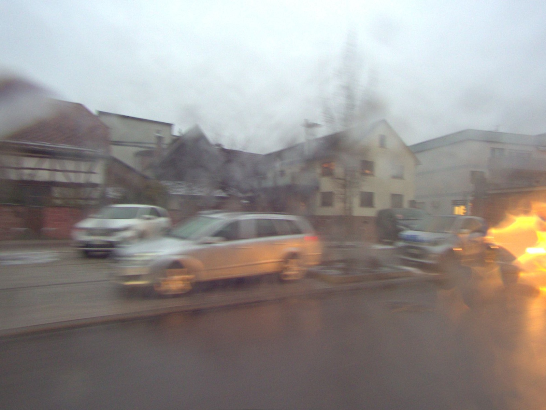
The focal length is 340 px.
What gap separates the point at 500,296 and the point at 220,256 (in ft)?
67.0

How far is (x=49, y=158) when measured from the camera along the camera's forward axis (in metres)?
23.6

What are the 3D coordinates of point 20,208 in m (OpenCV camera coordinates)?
(-13.98, 0.17, 17.83)

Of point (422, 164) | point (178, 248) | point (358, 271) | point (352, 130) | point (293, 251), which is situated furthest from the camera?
point (422, 164)

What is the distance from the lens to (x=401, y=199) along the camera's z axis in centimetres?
3288

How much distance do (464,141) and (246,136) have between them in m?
25.8

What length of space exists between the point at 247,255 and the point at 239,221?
66 centimetres

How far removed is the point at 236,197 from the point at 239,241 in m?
22.6

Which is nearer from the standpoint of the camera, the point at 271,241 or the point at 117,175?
the point at 271,241

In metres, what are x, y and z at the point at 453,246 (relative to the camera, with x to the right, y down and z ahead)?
(5.01, 1.11, 9.67)

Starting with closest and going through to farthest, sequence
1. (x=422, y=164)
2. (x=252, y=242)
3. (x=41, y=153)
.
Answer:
(x=252, y=242), (x=41, y=153), (x=422, y=164)

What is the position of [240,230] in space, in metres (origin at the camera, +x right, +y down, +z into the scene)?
(-0.69, 0.50, 6.91)

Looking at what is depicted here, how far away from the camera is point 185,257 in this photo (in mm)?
5963

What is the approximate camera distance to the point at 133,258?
5.86 meters

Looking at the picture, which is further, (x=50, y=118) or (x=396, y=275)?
(x=50, y=118)

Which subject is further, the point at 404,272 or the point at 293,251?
the point at 404,272

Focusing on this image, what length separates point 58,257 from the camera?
953 centimetres

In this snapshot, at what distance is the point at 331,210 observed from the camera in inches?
1202

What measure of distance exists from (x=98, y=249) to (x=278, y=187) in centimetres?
2532

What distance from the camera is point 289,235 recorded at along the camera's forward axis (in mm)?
7456

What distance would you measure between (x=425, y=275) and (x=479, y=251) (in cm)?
255

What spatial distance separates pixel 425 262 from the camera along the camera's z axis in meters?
9.85

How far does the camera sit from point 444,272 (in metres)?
9.09
